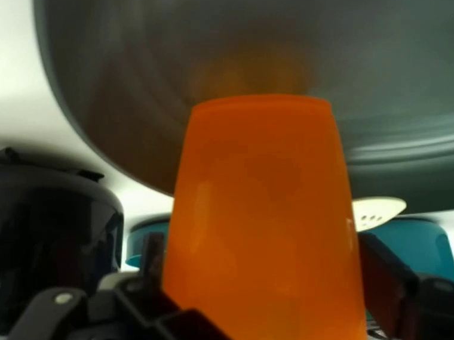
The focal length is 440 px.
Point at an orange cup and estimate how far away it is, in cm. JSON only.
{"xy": [264, 220], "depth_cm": 13.6}
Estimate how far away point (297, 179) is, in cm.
14.0
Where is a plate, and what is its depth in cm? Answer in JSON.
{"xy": [123, 71], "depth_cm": 13.9}
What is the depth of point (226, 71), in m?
0.158
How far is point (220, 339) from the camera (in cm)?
9.2
